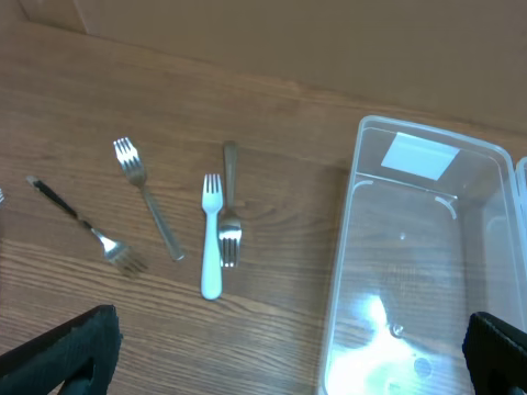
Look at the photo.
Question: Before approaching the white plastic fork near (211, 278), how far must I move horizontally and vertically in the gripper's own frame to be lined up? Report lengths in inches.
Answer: left: 3.6 in and down: 7.0 in

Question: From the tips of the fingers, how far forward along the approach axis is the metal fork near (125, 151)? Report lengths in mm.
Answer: approx. 369 mm

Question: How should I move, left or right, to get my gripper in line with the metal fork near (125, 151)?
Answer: left

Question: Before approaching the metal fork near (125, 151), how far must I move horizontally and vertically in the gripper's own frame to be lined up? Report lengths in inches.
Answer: left: 8.6 in and down: 3.0 in

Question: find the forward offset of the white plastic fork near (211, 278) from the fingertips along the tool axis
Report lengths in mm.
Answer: approx. 242 mm

